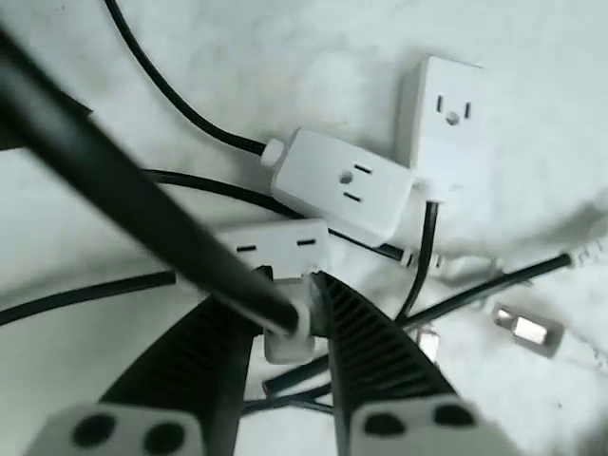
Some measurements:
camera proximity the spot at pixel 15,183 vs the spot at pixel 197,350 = spot at pixel 197,350
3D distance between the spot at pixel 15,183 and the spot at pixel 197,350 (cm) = 12.2
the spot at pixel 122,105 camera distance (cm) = 17.5
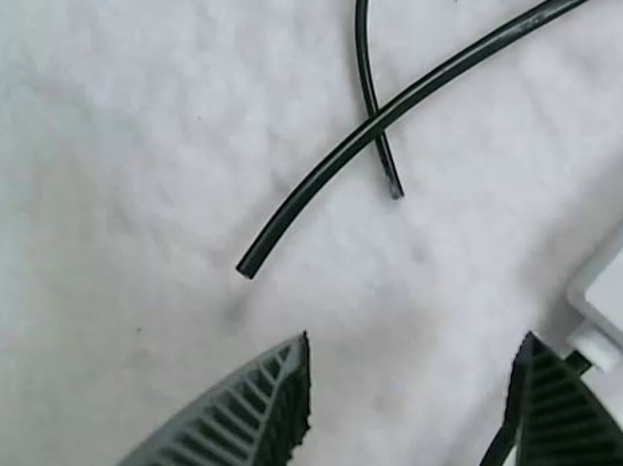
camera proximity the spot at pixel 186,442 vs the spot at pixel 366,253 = spot at pixel 186,442
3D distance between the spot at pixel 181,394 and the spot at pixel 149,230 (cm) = 4.8
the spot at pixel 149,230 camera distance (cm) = 17.9
